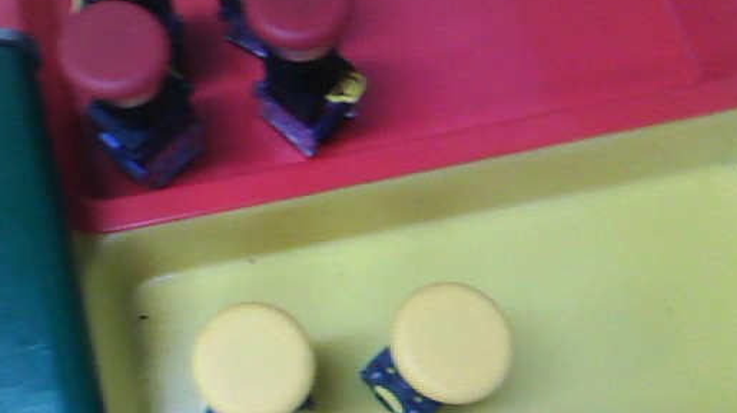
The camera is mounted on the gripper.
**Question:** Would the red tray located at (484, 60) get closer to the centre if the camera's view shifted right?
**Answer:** Yes.

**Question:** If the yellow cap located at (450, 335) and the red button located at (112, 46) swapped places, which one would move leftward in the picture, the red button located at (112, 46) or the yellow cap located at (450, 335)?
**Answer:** The yellow cap.

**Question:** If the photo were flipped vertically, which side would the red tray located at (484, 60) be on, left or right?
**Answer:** Right.

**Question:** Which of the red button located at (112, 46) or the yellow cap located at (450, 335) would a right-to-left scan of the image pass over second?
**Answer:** The red button.

